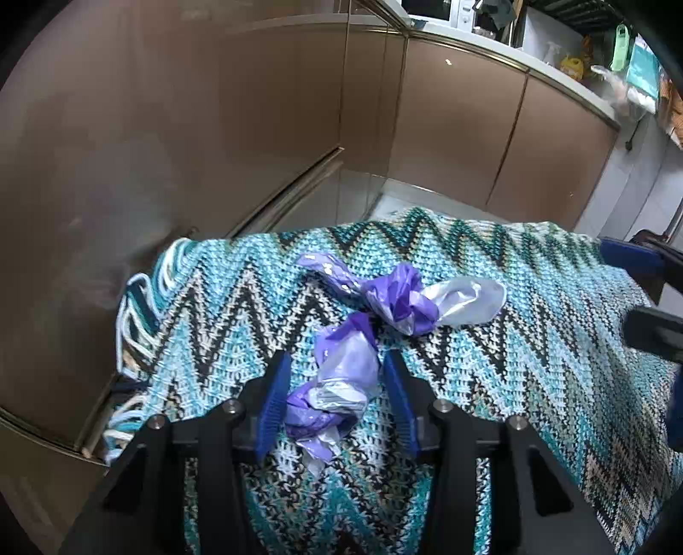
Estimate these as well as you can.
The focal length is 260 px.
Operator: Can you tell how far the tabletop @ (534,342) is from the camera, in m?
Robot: 0.141 meters
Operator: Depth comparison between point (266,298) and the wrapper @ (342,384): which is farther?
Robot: Point (266,298)
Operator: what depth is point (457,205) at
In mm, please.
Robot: 1021 millimeters
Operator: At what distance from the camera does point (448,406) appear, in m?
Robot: 0.074 meters
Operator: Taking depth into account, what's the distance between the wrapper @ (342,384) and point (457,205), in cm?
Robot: 113.5 centimeters
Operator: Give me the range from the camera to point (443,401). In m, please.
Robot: 0.076 meters
